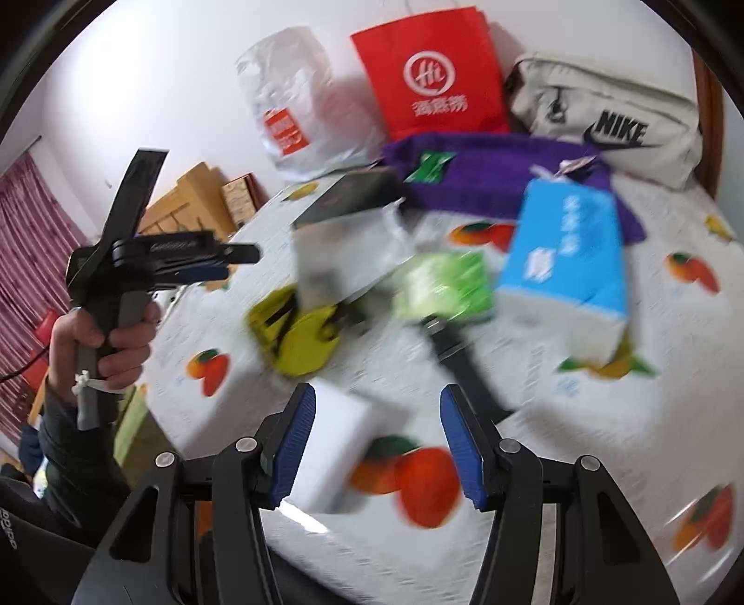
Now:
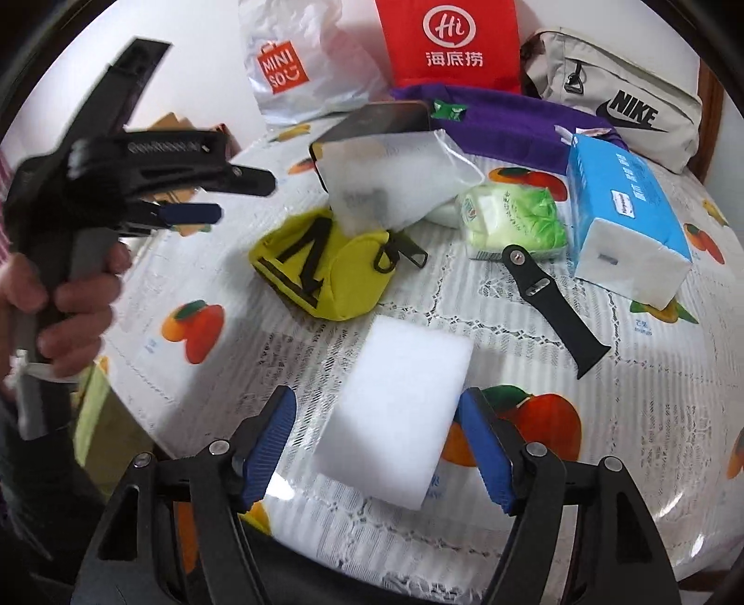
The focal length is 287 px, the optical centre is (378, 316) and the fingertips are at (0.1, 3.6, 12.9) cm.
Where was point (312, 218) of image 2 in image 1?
[291, 290]
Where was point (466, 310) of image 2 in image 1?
[388, 372]
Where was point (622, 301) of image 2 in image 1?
[549, 359]
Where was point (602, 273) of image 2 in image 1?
[529, 332]
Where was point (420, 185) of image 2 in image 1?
[364, 263]
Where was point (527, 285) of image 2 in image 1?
[441, 351]
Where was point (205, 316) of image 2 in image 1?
[218, 361]
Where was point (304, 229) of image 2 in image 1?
[285, 299]
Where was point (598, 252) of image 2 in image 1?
[511, 317]
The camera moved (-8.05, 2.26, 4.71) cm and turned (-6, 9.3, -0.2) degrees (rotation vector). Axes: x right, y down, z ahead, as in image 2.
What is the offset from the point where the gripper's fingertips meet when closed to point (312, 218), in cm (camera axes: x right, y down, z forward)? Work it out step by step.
In image 1: (291, 290)
Lens distortion: small
Without the rotation = (291, 290) rotated by (6, -9.3, 0.2) degrees = (235, 256)
Parallax in x = 235 − 312 = -77 px
Pixels from centre = 235 − 378 = -143 px
Depth = (focal length × move right − pixels from centre × move ahead) / parallax = (287 × (-8.05) − (-143) × 4.71) / (-77) = (-2310.35 − (-673.53)) / (-77) = -1636.82 / (-77) = 21.3 cm
Right of the camera ≈ -5.2 cm
Down from the camera ≈ -7.8 cm
From the fingertips = (right, down, depth) − fingertips = (-5.2, -7.8, 21.3) − (0.1, 3.6, 12.9) = (-5.3, -11.4, 8.4) cm
Is that point where the fingertips would close? no
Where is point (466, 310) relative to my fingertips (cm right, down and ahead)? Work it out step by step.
In image 1: (388, 372)
Lens distortion: small
Without the rotation = (388, 372) rotated by (6, -9.3, 0.2) degrees = (341, 342)
Parallax in x = 341 − 466 = -125 px
Pixels from centre = 341 − 378 = -37 px
Depth = (focal length × move right − pixels from centre × move ahead) / parallax = (287 × (-8.05) − (-37) × 4.71) / (-125) = (-2310.35 − (-174.27)) / (-125) = -2136.08 / (-125) = 17.1 cm
Right of the camera ≈ 5.4 cm
Down from the camera ≈ -0.4 cm
From the fingertips = (right, down, depth) − fingertips = (5.4, -0.4, 17.1) − (0.1, 3.6, 12.9) = (5.3, -4.0, 4.2) cm
Is that point where the fingertips would close? no
